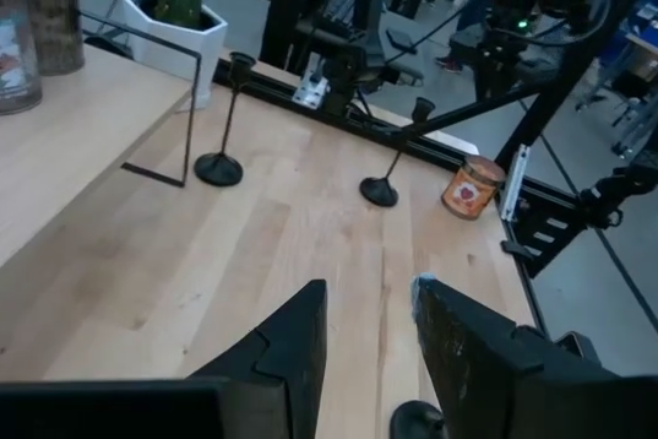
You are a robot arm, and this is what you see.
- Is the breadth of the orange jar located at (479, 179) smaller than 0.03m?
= No.
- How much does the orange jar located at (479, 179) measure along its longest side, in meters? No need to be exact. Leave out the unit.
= 0.11
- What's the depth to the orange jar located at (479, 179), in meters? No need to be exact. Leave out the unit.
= 0.66
